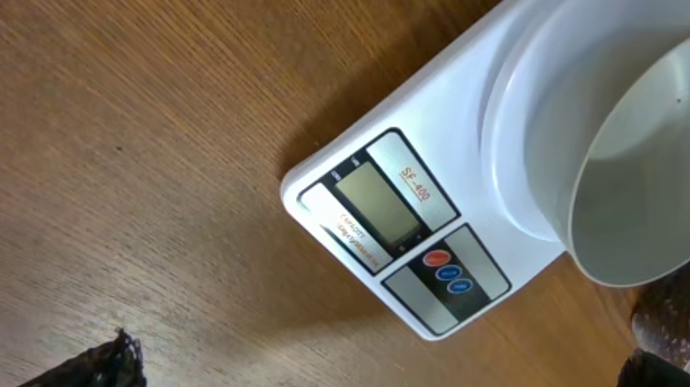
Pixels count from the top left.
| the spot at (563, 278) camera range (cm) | 34.7 |
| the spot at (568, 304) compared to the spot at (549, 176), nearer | spot at (549, 176) |
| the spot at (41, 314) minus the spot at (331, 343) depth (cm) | -6.7 |
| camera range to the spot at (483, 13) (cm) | 23.3 |
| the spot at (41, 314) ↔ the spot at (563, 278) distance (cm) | 30.9 |
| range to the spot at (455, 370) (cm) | 35.5 |
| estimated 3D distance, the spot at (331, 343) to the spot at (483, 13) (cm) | 19.9 |
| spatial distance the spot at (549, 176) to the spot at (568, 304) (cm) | 20.2 |
